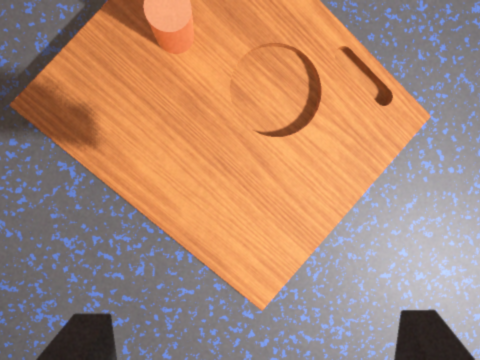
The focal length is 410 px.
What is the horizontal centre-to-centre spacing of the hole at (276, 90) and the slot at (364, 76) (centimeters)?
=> About 5 centimeters
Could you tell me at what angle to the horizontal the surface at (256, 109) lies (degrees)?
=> About 0°
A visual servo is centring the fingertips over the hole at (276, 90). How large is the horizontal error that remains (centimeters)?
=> About 8 centimeters
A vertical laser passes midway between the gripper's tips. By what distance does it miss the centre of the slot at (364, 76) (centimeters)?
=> About 11 centimeters
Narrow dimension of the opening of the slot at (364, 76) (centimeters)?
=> About 1 centimeter
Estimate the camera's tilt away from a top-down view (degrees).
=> About 7°
